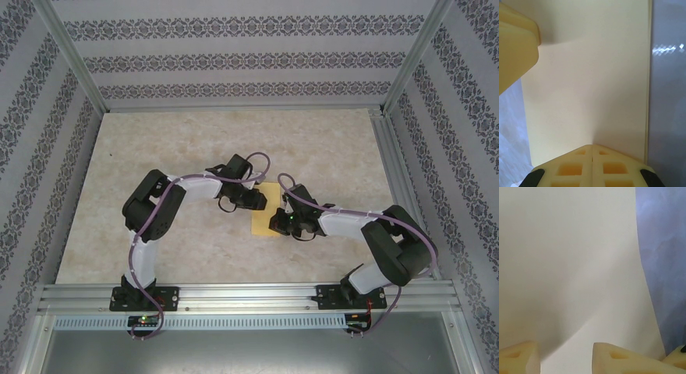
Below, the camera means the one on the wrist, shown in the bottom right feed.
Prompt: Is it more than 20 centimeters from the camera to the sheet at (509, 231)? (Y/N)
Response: N

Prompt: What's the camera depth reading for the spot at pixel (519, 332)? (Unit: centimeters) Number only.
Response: 9.0

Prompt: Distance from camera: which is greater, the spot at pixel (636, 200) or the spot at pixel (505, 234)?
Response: spot at pixel (636, 200)

